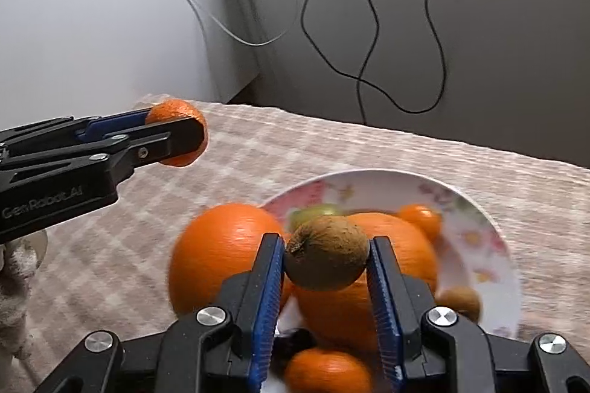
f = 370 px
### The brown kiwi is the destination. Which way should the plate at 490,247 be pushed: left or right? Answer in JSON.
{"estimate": "left"}

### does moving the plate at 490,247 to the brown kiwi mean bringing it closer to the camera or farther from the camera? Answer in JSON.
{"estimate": "closer"}

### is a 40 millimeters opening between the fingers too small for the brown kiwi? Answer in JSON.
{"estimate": false}

